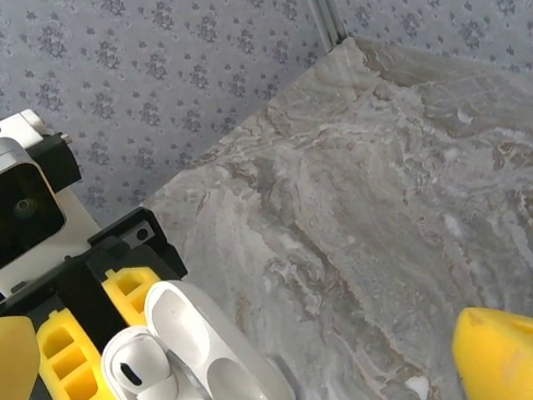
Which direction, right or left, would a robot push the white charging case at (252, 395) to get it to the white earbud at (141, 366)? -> left
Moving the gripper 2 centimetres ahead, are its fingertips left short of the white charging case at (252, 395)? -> no
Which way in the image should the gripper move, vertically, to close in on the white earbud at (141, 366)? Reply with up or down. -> down
